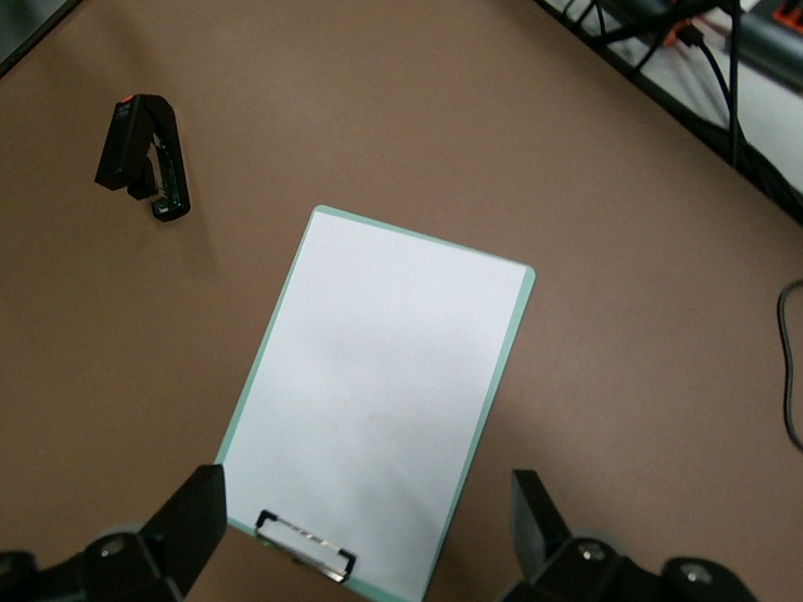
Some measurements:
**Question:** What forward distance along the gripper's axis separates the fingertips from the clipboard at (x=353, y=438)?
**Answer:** 25.6 cm

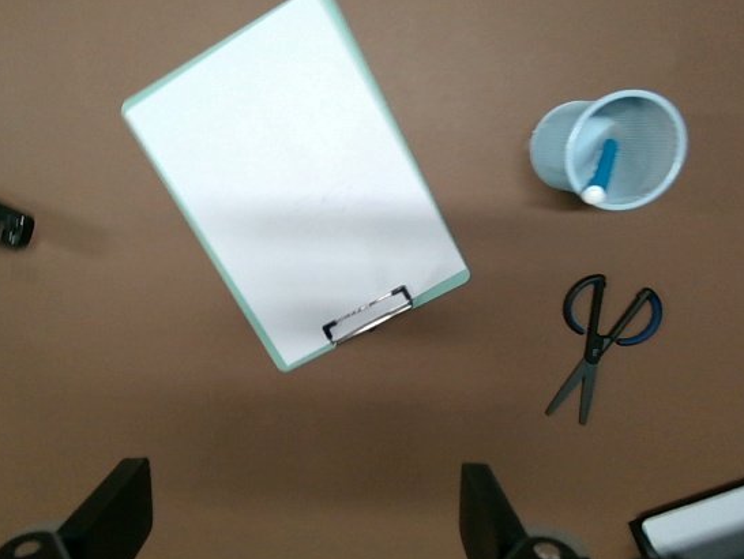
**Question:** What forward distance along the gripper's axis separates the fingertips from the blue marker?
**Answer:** 23.5 cm

